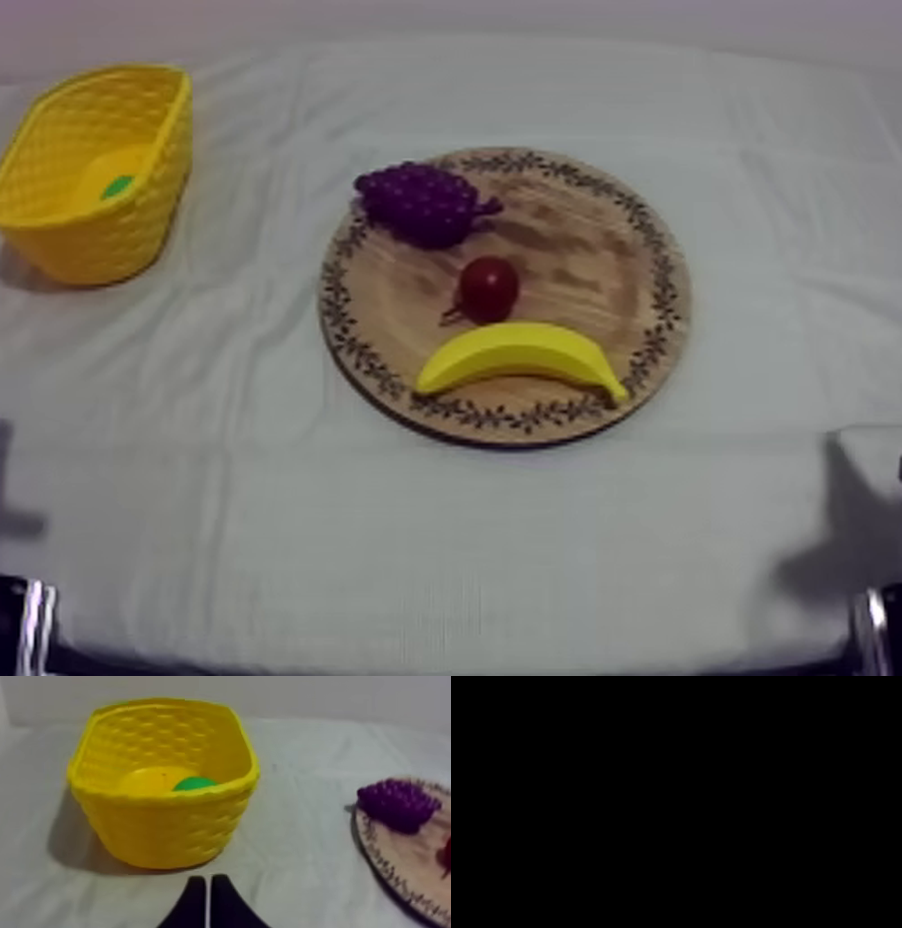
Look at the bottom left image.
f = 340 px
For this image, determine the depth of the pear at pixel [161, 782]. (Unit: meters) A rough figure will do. Depth: 0.49 m.
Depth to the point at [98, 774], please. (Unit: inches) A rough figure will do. Its depth is about 16 in.
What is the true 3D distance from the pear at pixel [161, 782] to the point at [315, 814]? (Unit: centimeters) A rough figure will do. Roughly 22 cm.
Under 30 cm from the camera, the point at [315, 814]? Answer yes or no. no
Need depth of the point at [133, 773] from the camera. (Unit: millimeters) About 502 mm.
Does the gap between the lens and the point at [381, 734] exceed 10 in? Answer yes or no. yes
